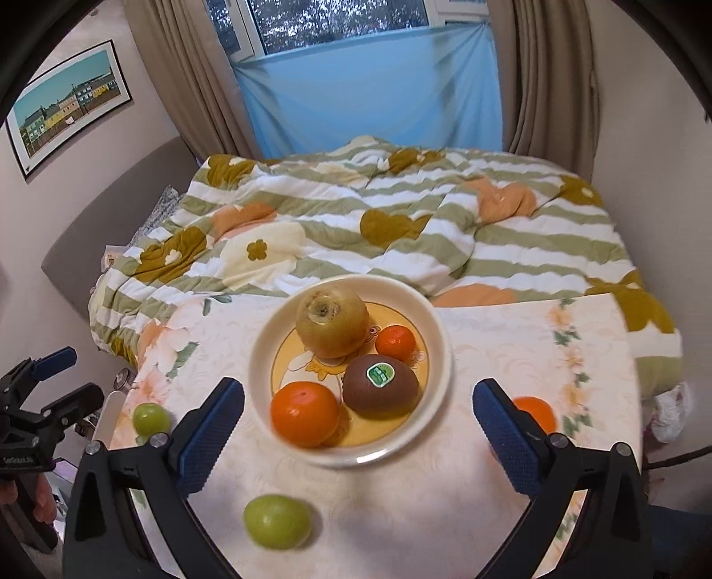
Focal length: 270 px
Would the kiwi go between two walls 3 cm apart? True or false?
false
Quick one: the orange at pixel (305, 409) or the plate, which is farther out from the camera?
plate
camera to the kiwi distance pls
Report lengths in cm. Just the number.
20.7
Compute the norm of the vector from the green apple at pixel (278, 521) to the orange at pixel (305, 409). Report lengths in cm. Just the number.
9.7
